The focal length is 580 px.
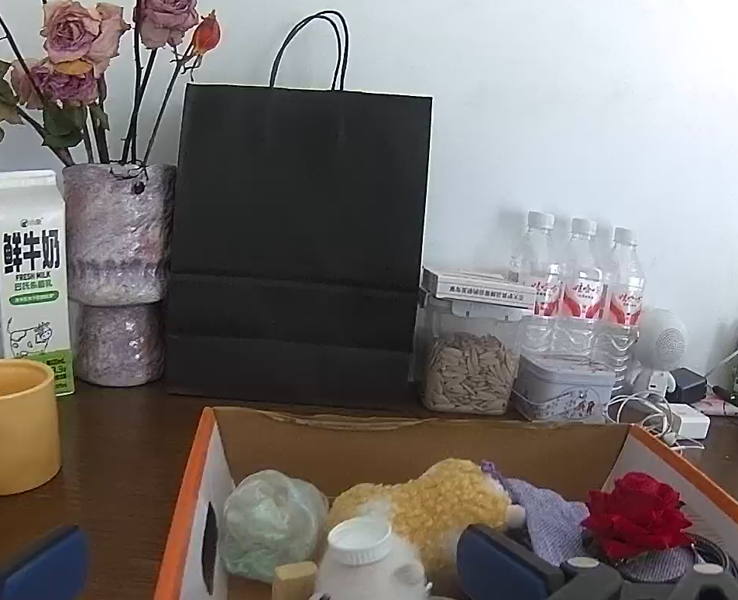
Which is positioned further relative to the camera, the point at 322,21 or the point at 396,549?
the point at 322,21

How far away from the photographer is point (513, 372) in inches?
24.12

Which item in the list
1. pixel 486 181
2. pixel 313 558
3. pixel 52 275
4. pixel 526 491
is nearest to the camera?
pixel 313 558

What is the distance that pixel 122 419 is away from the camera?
49.4 centimetres

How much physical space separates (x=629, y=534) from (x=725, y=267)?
675mm

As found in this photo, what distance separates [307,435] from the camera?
0.376m

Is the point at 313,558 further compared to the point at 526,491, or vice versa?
the point at 526,491

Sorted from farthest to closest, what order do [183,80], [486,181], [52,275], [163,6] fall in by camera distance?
[486,181] → [183,80] → [52,275] → [163,6]

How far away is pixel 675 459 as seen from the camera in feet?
1.184

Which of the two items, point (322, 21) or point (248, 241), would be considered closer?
point (248, 241)

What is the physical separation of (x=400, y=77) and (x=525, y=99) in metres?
0.158

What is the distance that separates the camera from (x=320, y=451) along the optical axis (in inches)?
14.95

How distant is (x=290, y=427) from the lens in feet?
1.226

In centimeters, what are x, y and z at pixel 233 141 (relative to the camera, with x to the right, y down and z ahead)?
(-13.1, -16.2, 55.7)

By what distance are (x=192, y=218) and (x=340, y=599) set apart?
429 mm

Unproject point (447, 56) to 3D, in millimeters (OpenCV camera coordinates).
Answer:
(104, -299, 662)

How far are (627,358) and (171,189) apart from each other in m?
0.600

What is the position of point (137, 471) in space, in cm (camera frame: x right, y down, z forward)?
(-17.5, 12.9, 40.0)

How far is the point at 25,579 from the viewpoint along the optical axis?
86 millimetres

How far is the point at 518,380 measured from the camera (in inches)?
25.33

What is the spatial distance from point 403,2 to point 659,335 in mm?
518

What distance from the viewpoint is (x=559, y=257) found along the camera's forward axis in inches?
27.32

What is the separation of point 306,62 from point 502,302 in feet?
1.156
